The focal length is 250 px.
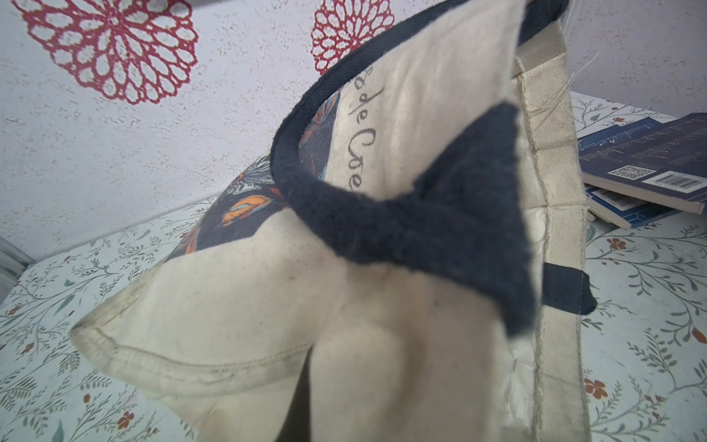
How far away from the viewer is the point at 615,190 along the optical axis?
0.29 metres

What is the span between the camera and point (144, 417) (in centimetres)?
24.3

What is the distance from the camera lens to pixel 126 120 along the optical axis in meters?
0.42

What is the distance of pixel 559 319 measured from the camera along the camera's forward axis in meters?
0.20

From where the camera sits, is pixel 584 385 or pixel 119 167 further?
pixel 119 167

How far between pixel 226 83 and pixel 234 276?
43.4 centimetres

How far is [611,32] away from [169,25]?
0.81 metres

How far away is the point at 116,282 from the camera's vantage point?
1.266 ft

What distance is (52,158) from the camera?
16.50 inches

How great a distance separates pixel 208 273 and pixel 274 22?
0.44 metres

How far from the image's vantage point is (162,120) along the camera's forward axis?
438 mm

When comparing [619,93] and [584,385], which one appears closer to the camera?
[584,385]

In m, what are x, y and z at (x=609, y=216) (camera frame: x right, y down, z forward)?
(0.311, -0.002, 0.280)

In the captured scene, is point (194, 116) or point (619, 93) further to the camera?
point (619, 93)

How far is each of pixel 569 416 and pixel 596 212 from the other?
0.757 ft

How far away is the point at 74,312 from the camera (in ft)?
1.18

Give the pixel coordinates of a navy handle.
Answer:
[439,229]

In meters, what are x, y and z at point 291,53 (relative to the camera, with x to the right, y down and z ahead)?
(-0.080, -0.274, 0.439)
